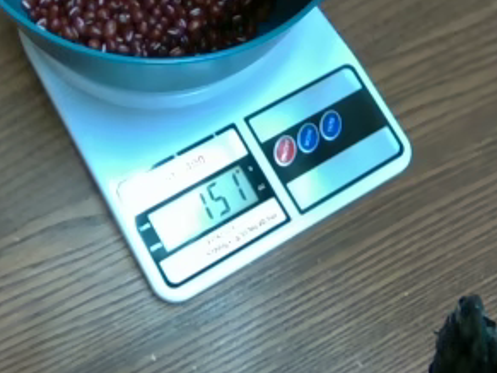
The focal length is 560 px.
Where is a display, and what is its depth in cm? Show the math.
Location: (224, 195)
Opposite edges: (158, 234), (248, 181)
Size in the image = √((248 − 158)² + (234 − 181)²) = 104 px
Physical size ≈ 5.1 cm
Depth = focal length × physical size / size in the image = 560 × 5.1 / 104 = 27.5 cm
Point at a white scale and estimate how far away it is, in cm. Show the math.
Location: (233, 161)
Opposite edges: (92, 175), (341, 39)
Size in the image = √((341 − 92)² + (175 − 39)²) = 284 px
Physical size ≈ 15.0 cm
Depth = focal length × physical size / size in the image = 560 × 15.0 / 284 = 29.6 cm
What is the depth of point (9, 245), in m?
0.272
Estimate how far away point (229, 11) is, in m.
0.268
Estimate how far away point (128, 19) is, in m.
0.256
